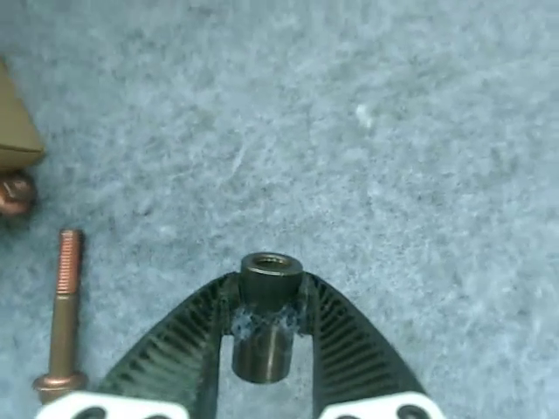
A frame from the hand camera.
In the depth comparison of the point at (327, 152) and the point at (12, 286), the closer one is the point at (327, 152).
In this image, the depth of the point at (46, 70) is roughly 177 millimeters.
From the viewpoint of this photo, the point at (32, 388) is 185 millimeters away.
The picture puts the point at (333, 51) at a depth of 159 millimeters.
